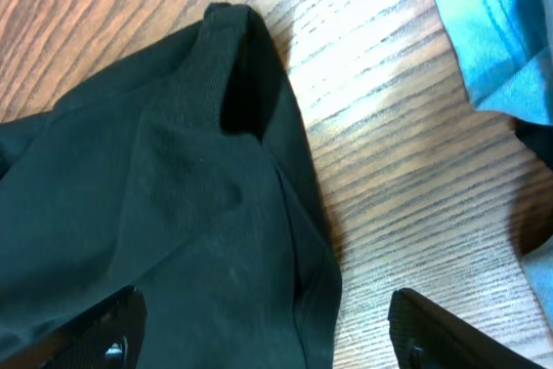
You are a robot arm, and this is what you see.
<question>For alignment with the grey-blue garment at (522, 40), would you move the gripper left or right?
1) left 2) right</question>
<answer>2)</answer>
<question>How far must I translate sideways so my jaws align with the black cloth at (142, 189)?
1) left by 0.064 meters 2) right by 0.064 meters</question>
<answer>1)</answer>
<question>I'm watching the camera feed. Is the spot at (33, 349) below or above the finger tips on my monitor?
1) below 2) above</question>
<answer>1)</answer>
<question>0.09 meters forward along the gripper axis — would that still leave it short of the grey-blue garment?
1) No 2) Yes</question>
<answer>1)</answer>
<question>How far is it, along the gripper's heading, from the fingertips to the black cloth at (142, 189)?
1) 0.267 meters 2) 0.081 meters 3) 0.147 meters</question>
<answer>2)</answer>
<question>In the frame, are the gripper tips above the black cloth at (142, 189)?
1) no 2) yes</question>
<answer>1)</answer>
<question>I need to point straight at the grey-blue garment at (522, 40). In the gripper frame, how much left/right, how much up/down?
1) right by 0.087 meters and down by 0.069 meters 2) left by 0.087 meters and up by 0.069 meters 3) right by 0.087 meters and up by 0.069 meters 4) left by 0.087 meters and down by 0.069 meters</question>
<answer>3)</answer>
